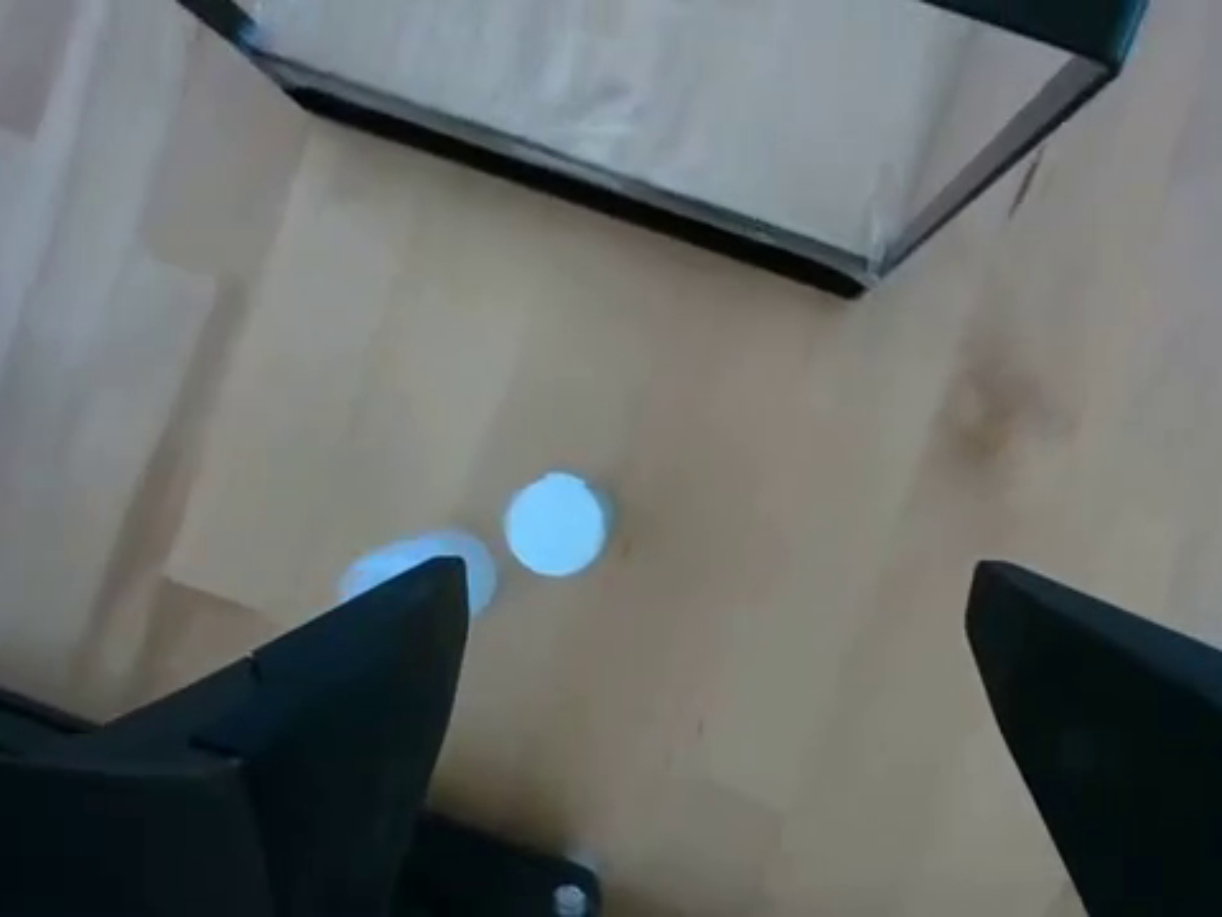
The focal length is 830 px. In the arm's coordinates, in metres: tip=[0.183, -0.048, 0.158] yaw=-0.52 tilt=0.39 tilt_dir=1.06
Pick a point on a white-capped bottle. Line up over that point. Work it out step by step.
White-capped bottle: pixel (558, 520)
Going straight down, the gripper lands at: (674, 540)
Gap right in the picture ≈ -0.034 m
Gap up in the picture ≈ 0.008 m
Picture right, in the arm's axes = (cos(yaw), sin(yaw)) = (cos(-0.52), sin(-0.52)) = (0.868, -0.497)
Picture up, in the arm's axes = (-sin(yaw), cos(yaw)) = (0.497, 0.868)
Move = gap right × picture right + gap up × picture up = -0.034 × (0.868, -0.497) + 0.008 × (0.497, 0.868) = (-0.026, 0.024) m
Goal = tip + move = (0.183, -0.048) + (-0.026, 0.024) = (0.157, -0.024) m
Distance to move = √((-0.026)² + 0.024²) = 0.035 m
Lined up before the move (within 0.02 m)? 0.035 ≥ 0.02, so no
